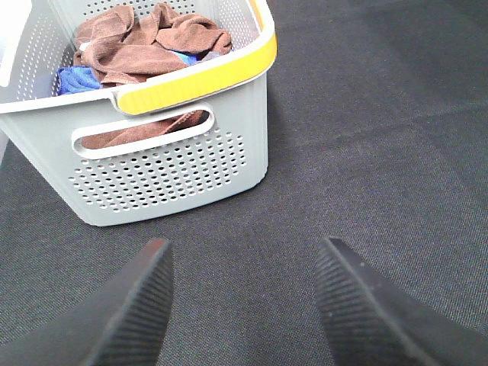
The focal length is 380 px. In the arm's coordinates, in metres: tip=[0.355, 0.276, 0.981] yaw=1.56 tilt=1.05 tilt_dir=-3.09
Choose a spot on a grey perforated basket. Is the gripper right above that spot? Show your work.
Grey perforated basket: pixel (168, 175)
Going straight down, the gripper lands: below the picture
Error right in the picture: about -0.090 m
Error up in the picture: about 0.179 m
Picture right, in the arm's axes = (cos(yaw), sin(yaw)) = (cos(1.56), sin(1.56)) = (0.011, 1.000)
Picture up, in the arm's axes = (-sin(yaw), cos(yaw)) = (-1.000, 0.011)
Move = error right * picture right + error up * picture up = -0.090 * (0.011, 1.000) + 0.179 * (-1.000, 0.011) = (-0.180, -0.088) m
Goal = tip + move = (0.355, 0.276) + (-0.180, -0.088) = (0.175, 0.188) m
Length of the move = sqrt((-0.180)^2 + (-0.088)^2) = 0.200 m
Lined up (within 0.02 m)? 0.200 >= 0.02, so no
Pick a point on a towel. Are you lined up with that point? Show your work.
Towel: pixel (133, 53)
Going straight down, the gripper lands: below the picture
Error right in the picture: about -0.149 m
Error up in the picture: about 0.352 m
Picture right, in the arm's axes = (cos(yaw), sin(yaw)) = (cos(1.56), sin(1.56)) = (0.011, 1.000)
Picture up, in the arm's axes = (-sin(yaw), cos(yaw)) = (-1.000, 0.011)
Move = error right * picture right + error up * picture up = -0.149 * (0.011, 1.000) + 0.352 * (-1.000, 0.011) = (-0.354, -0.145) m
Goal = tip + move = (0.355, 0.276) + (-0.354, -0.145) = (0.001, 0.131) m
Length of the move = sqrt((-0.354)^2 + (-0.145)^2) = 0.383 m
Lined up (within 0.02 m)? 0.383 >= 0.02, so no
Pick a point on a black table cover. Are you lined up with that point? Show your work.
Black table cover: pixel (366, 152)
Going straight down, the gripper lands: below the picture
Error right in the picture: about 0.132 m
Error up in the picture: about 0.258 m
Picture right, in the arm's axes = (cos(yaw), sin(yaw)) = (cos(1.56), sin(1.56)) = (0.011, 1.000)
Picture up, in the arm's axes = (-sin(yaw), cos(yaw)) = (-1.000, 0.011)
Move = error right * picture right + error up * picture up = 0.132 * (0.011, 1.000) + 0.258 * (-1.000, 0.011) = (-0.257, 0.135) m
Goal = tip + move = (0.355, 0.276) + (-0.257, 0.135) = (0.098, 0.411) m
Length of the move = sqrt((-0.257)^2 + 0.135^2) = 0.290 m
Lined up (within 0.02 m)? 0.290 >= 0.02, so no
